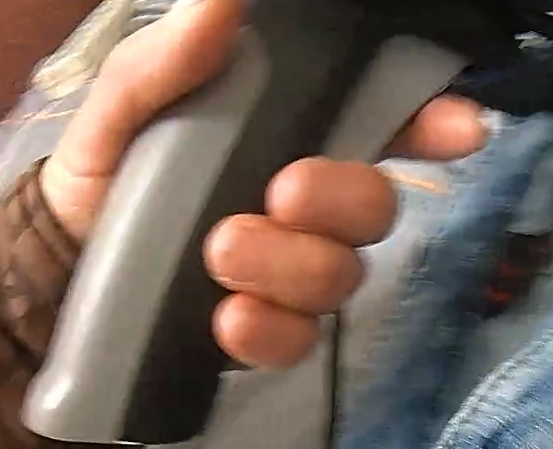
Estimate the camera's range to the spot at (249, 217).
9.8 centimetres
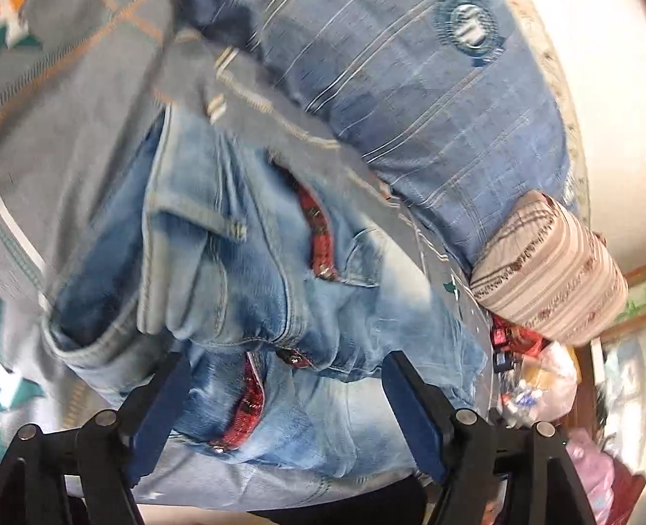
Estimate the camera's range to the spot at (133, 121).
20.1 centimetres
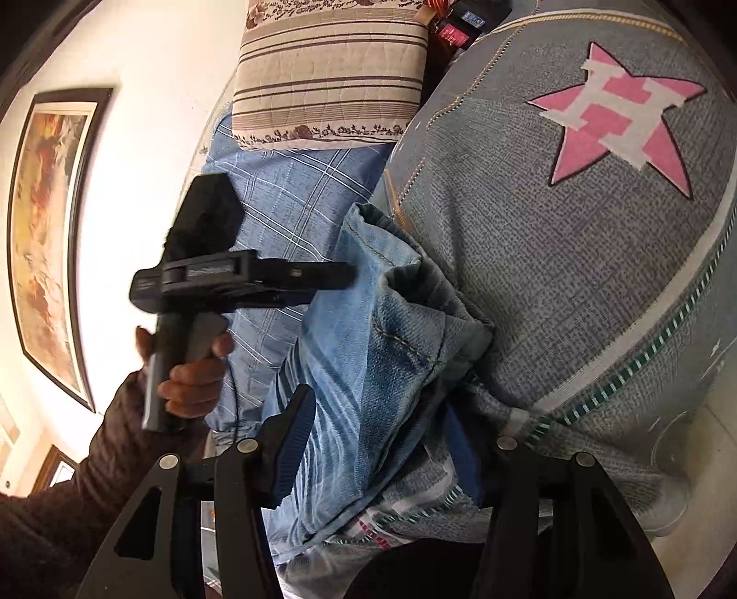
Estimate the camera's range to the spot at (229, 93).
56.7 centimetres
